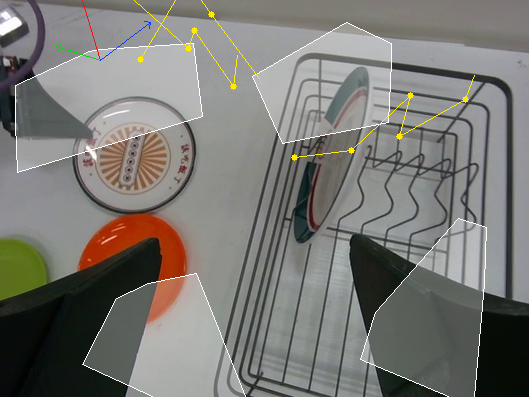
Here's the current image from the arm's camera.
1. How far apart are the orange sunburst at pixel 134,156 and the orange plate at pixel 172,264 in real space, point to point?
Around 186 millimetres, point to point.
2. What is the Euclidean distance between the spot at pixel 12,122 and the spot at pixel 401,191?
Somewhere around 515 millimetres.
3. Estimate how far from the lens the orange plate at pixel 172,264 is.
Roughly 433 millimetres.
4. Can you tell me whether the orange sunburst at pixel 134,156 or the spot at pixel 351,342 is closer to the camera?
The spot at pixel 351,342 is in front.
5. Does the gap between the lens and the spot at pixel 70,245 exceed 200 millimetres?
yes
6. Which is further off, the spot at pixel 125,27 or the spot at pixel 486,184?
the spot at pixel 125,27
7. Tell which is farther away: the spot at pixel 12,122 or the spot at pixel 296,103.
My answer is the spot at pixel 296,103.
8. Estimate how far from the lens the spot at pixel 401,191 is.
It's 448 millimetres away.
